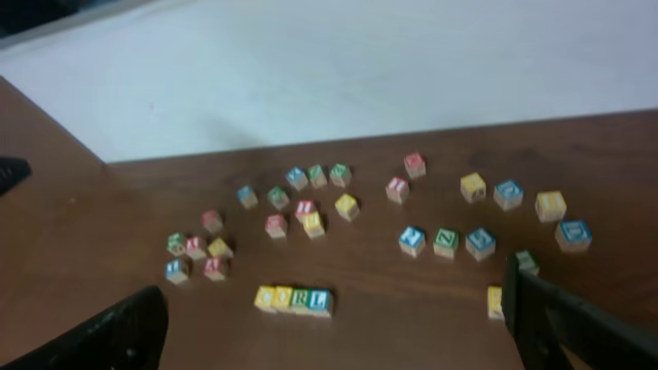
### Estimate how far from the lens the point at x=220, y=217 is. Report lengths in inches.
about 27.8in

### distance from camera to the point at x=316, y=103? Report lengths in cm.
about 69.2cm

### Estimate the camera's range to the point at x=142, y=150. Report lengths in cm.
about 94.2cm

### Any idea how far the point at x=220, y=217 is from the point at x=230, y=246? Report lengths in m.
about 0.076m

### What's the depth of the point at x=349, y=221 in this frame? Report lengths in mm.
about 612mm

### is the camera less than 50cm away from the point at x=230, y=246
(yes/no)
no

